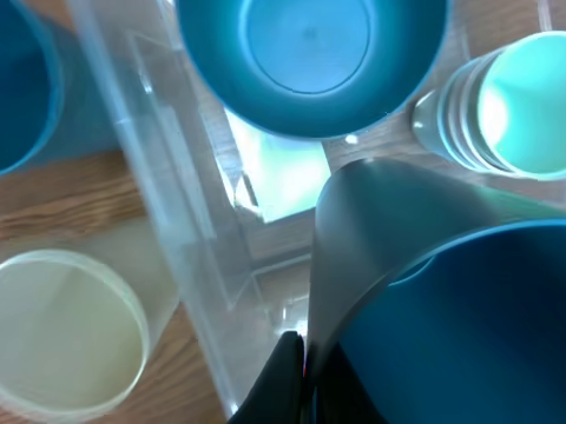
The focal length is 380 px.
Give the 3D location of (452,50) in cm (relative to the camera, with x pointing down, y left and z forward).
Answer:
(-13.8, -14.4, 31.5)

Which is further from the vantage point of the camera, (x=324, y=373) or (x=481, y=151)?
(x=481, y=151)

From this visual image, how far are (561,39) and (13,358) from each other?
34.0 cm

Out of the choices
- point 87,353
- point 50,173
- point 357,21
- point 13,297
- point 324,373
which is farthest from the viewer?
point 50,173

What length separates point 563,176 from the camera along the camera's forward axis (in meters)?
0.196

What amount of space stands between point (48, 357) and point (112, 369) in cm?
4.0

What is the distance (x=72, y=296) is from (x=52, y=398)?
68 mm

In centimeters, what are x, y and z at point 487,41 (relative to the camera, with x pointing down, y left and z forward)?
(-14.9, -17.9, 31.9)

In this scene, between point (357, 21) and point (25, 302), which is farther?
point (357, 21)

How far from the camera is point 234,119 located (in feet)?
1.101

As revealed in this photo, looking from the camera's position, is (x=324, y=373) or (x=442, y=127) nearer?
(x=324, y=373)

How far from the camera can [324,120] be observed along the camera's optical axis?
270 mm

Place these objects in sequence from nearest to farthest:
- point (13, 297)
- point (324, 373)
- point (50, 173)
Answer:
1. point (324, 373)
2. point (13, 297)
3. point (50, 173)

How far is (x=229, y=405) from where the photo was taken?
24.5 cm

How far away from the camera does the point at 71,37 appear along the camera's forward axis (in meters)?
0.200

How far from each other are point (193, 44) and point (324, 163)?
147 millimetres

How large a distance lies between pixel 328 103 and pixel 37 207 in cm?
27.7

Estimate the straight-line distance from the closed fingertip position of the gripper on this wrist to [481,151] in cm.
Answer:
16.9

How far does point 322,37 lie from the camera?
0.293 metres

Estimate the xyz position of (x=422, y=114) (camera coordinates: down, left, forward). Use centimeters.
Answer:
(-7.7, -11.1, 29.6)

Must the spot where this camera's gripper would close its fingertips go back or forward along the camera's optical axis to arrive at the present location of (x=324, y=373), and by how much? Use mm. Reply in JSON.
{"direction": "back", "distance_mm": 24}

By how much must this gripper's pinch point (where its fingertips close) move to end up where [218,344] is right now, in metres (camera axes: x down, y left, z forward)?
(0.049, 0.047, 0.149)

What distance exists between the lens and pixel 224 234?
0.357m

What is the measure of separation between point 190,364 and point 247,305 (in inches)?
4.36

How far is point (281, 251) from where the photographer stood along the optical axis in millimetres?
359

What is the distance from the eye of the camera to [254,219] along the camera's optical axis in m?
0.354

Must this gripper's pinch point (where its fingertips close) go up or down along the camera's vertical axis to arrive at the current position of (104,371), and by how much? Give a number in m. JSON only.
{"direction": "down", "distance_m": 0.061}
